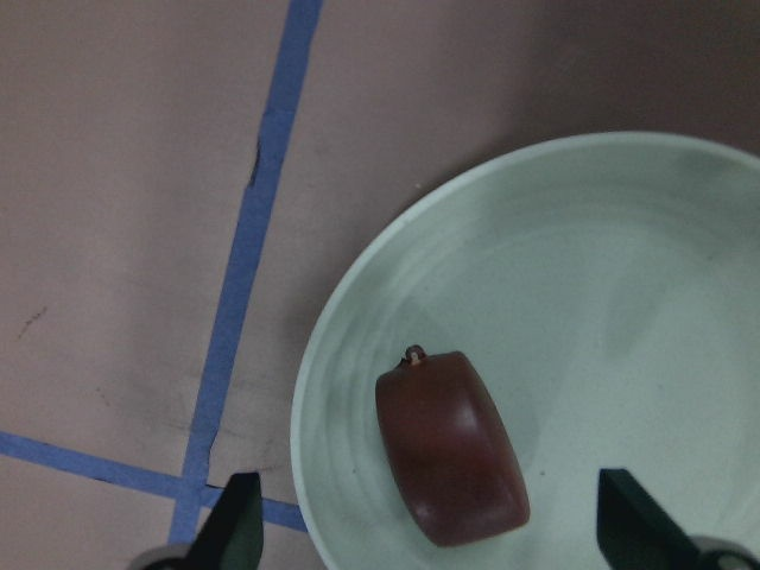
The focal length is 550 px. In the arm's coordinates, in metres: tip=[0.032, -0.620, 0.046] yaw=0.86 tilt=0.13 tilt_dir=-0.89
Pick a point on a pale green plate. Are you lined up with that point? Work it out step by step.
Pale green plate: at (587, 266)
Spot straight below the gripper: (424, 474)
Error right in the image ≈ 0.056 m
Error up in the image ≈ 0.056 m
Image right, in the arm's axes = (cos(yaw), sin(yaw)) = (cos(0.86), sin(0.86)) = (0.652, 0.758)
Image up, in the arm's axes = (-sin(yaw), cos(yaw)) = (-0.758, 0.652)
Move = error right × image right + error up × image up = 0.056 × (0.652, 0.758) + 0.056 × (-0.758, 0.652) = (-0.006, 0.079) m
Target = tip + move = (0.032, -0.620) + (-0.006, 0.079) = (0.026, -0.541) m
Length of the move = √((-0.006)² + 0.079²) = 0.079 m
Lined up (within 0.02 m)? 0.079 ≥ 0.02, so no
